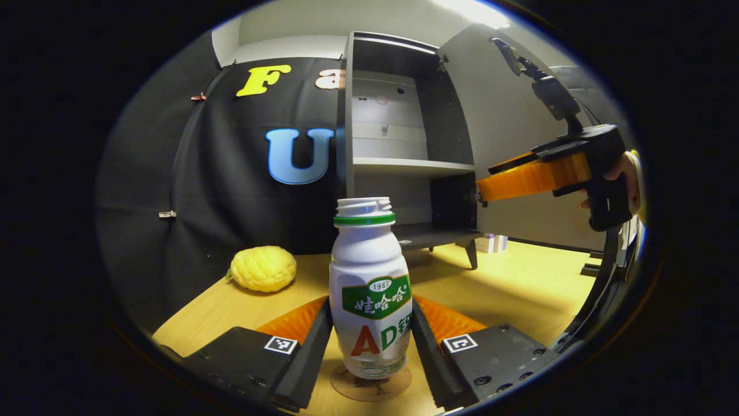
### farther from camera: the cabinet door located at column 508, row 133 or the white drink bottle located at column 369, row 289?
the cabinet door

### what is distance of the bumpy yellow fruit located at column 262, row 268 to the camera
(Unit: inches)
14.1 inches

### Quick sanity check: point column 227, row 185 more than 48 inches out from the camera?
nope

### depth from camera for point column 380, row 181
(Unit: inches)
25.3 inches

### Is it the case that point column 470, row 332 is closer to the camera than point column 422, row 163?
yep

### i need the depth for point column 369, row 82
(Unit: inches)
24.7 inches

